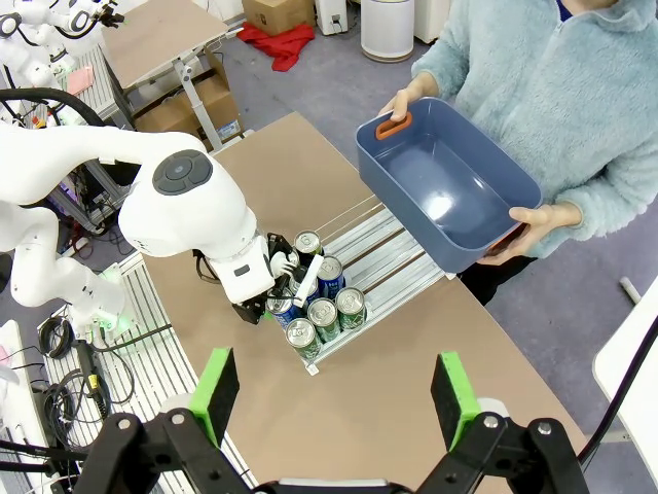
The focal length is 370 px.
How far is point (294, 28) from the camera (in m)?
2.684
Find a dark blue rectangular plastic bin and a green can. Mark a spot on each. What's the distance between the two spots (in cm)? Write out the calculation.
Dark blue rectangular plastic bin: pixel (450, 185), depth ≈ 62.5 cm
Green can: pixel (323, 313), depth ≈ 63.9 cm
Gap in the image plane ≈ 31.9 cm
Depth gap = 63.9 - 62.5 = 1.4 cm
Total distance = sqrt(gap in the image plane^2 + depth gap^2) = sqrt(31.9^2 + 1.4^2) = 31.9 cm
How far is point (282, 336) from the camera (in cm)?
77.3
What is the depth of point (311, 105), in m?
2.330
